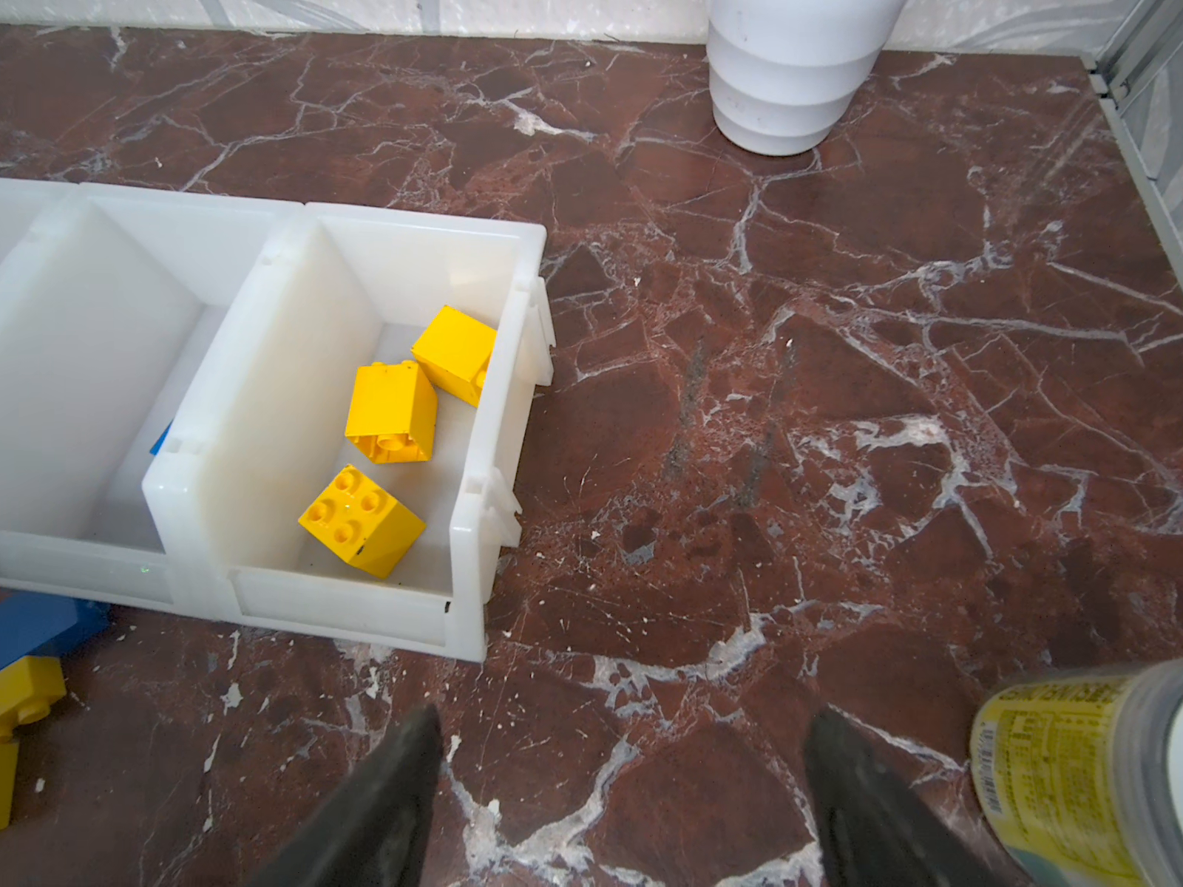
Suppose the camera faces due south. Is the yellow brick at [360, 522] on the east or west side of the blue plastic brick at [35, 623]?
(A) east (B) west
B
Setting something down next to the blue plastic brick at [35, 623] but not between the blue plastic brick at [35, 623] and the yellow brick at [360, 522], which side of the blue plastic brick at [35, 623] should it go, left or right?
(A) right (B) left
B
